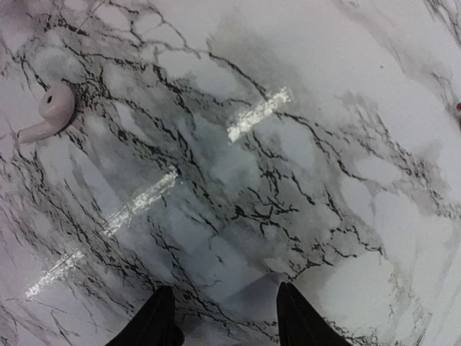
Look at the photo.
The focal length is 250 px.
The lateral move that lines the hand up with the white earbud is 0.062 m left.
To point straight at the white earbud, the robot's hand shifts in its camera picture up.
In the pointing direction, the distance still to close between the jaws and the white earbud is 0.018 m.
